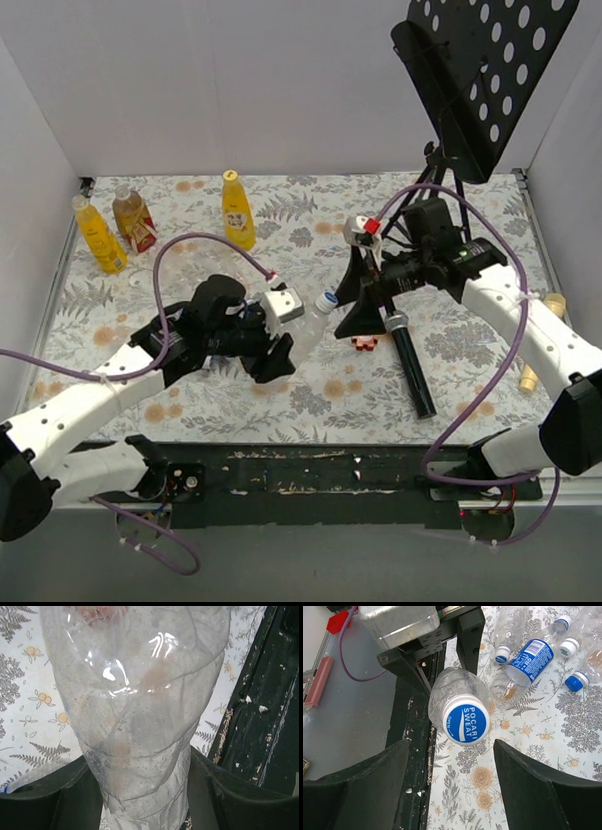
- Estimate the distance from the camera to the point at (227, 732). (in millimeters) Roughly is fine.
- About 329mm from the camera.
- Estimate the distance from the camera to the point at (99, 788). (in millimeters) Roughly is fine.
- About 120mm from the camera.
- Estimate the distance from the camera to the point at (124, 786). (in millimeters) Roughly is fine.
- About 75mm from the camera.
- Estimate the distance from the camera to the point at (19, 702). (in millimeters) Roughly is fine.
- About 278mm from the camera.
- Estimate the distance from the camera to the point at (249, 704). (in millimeters) Roughly is fine.
- About 334mm from the camera.
- Estimate the distance from the camera to the point at (228, 684). (in millimeters) Roughly is fine.
- About 325mm from the camera.
- Find the distance between the point at (291, 701) and the camera. (in millimeters) Roughly is fine.
- 341mm from the camera.
